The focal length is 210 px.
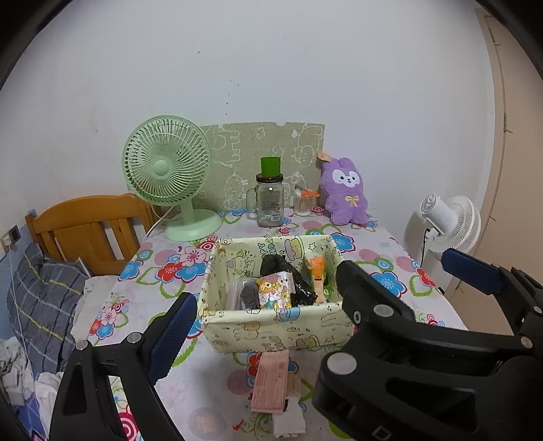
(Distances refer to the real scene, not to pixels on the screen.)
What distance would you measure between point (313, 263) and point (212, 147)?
0.487 metres

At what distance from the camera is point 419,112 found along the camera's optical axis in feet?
1.798

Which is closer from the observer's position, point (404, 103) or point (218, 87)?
point (218, 87)

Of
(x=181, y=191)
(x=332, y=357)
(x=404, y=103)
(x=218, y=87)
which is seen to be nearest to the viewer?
(x=332, y=357)

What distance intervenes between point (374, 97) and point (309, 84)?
0.231m

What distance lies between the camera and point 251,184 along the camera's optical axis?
0.654 m

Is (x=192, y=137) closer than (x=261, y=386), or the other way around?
(x=261, y=386)

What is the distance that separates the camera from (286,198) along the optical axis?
0.686 m

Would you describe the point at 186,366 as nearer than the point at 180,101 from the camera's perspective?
Yes

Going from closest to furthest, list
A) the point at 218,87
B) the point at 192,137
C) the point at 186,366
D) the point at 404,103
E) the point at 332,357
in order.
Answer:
the point at 332,357
the point at 186,366
the point at 192,137
the point at 218,87
the point at 404,103

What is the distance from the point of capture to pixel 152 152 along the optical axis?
0.357m

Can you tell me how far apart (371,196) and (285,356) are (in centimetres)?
66.3

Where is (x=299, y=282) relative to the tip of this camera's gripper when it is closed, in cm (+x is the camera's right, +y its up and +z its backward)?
(3.6, -2.9, -15.8)

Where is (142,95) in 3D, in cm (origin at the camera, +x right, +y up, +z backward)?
(-41.3, 44.6, -44.6)

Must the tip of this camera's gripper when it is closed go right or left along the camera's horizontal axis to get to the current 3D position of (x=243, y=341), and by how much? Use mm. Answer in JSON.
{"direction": "left", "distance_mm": 37}

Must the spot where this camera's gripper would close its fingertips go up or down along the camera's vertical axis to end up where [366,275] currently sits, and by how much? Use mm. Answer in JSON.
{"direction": "up", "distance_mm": 18}

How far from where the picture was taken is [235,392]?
207 mm

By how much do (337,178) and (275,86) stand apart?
13.28 inches

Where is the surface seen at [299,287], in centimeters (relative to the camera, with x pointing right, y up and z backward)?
(3.6, -7.0, -28.3)

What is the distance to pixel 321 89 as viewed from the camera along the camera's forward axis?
0.512 metres

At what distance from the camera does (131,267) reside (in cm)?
41.5

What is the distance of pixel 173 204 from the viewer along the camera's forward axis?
462 millimetres

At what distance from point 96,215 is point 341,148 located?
932 mm

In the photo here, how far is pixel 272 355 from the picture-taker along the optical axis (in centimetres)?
25.0

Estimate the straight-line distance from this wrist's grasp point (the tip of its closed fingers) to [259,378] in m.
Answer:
0.165

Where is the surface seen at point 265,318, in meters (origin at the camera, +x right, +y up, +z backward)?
(-0.008, -0.085, -0.209)

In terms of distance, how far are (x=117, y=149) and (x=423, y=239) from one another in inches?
53.43
